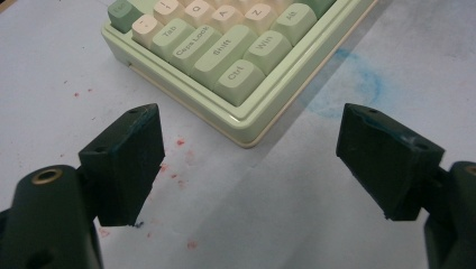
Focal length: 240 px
- distance from camera to the Ctrl key at (238, 76): 12.1 centimeters
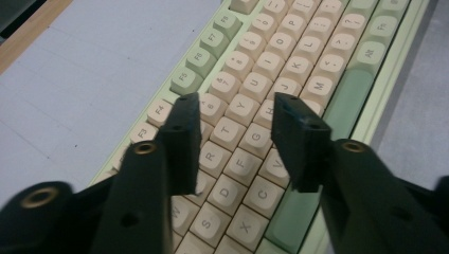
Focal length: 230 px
- distance from camera to the letter keys at (249, 106): 14.7 centimeters
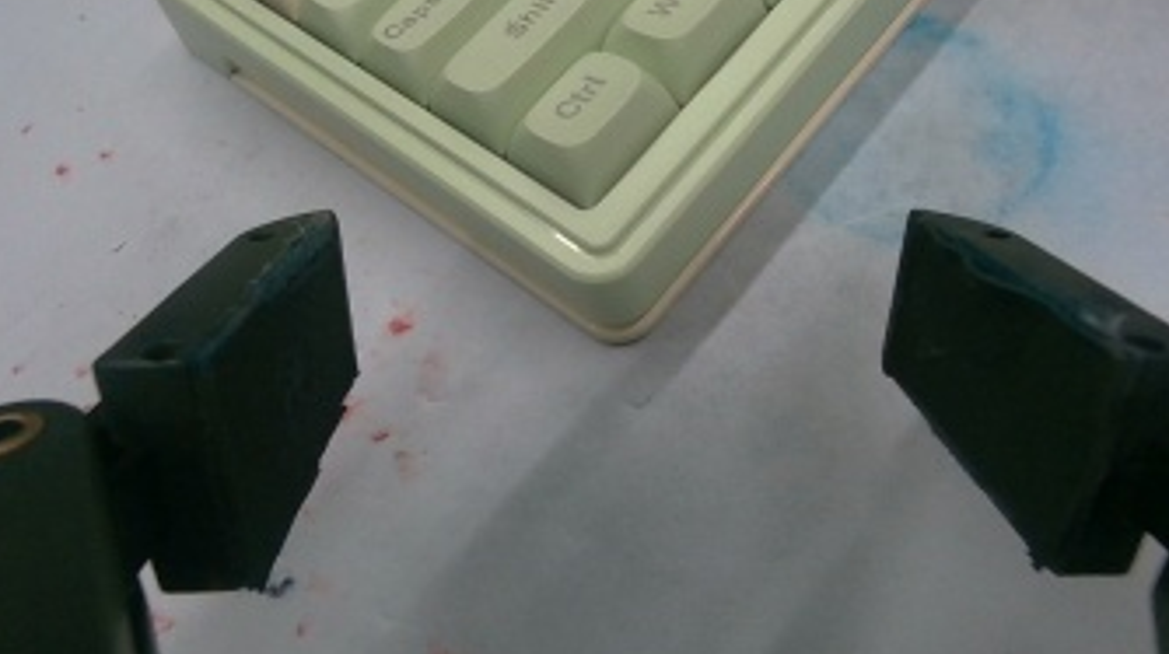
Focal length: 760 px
- distance from camera to the Ctrl key at (593, 110): 11.4 centimeters
